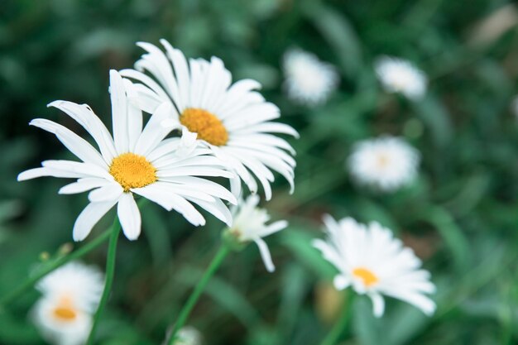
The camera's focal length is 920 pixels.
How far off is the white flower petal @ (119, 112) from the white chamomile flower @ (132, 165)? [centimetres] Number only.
1.8

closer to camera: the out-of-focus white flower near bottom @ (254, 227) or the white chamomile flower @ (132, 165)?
white chamomile flower

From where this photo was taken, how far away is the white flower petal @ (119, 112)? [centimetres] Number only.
29.6

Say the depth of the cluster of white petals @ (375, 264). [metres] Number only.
0.382

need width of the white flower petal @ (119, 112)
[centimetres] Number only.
0.5

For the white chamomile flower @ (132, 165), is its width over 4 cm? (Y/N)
Y

